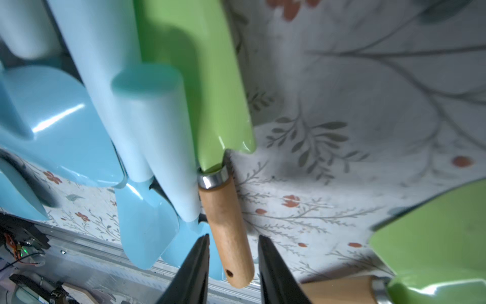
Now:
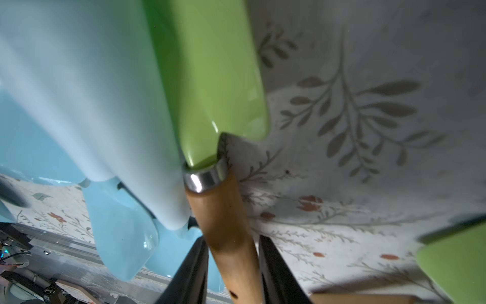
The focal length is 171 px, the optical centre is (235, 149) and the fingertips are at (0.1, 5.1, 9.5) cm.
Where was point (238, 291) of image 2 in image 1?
[233, 268]
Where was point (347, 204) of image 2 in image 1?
[317, 201]
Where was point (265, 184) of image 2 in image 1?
[258, 186]
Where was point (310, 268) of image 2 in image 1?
[297, 258]
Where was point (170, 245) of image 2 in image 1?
[183, 236]
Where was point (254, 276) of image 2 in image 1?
[245, 256]
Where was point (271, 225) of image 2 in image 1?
[264, 220]
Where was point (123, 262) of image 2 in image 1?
[144, 253]
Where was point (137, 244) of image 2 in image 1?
[157, 235]
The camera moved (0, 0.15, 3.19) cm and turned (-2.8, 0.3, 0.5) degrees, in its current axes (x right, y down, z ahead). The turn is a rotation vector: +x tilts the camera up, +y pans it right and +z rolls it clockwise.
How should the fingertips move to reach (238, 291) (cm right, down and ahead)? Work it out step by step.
Same point in image 1: (233, 268)
Lens distortion: small
With the camera's turn undone = (233, 268) rotated by (2.8, -0.3, -0.5) degrees = (233, 256)
Disparity in y = 256 - 291 = -35 px
Pixels from centre = 256 - 149 = 107 px
Depth = (focal length * move down - pixels from centre * move ahead) / disparity = (171 * 0.15 - 107 * 3.19) / (-35) = (25.65 - 341.33) / (-35) = -315.68 / (-35) = 9.0 cm
Right of the camera: about 0.1 cm
Down from the camera: about 7.0 cm
From the fingertips = (right, down, depth) - fingertips = (0.1, 7.0, 9.0) - (0.1, 5.1, 9.5) = (0.0, 1.9, -0.5) cm
If I closed now, would that point be between the fingertips? maybe
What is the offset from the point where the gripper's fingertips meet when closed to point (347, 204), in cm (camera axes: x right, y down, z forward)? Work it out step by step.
Same point in image 1: (317, 201)
Lens distortion: small
With the camera's turn undone = (317, 201) rotated by (2.8, -0.3, -0.5) degrees = (315, 191)
Disparity in x = 315 - 347 = -32 px
Pixels from centre = 315 - 235 = 80 px
Depth = (focal length * move right - pixels from centre * move ahead) / disparity = (171 * 0 - 80 * 3.19) / (-32) = (0 - 255.2) / (-32) = -255.2 / (-32) = 8.0 cm
Right of the camera: about 5.3 cm
Down from the camera: about 2.4 cm
From the fingertips = (right, down, depth) - fingertips = (5.3, 2.4, 8.0) - (0.1, 5.1, 9.5) = (5.2, -2.7, -1.5) cm
If I closed now, would that point be between the fingertips? no
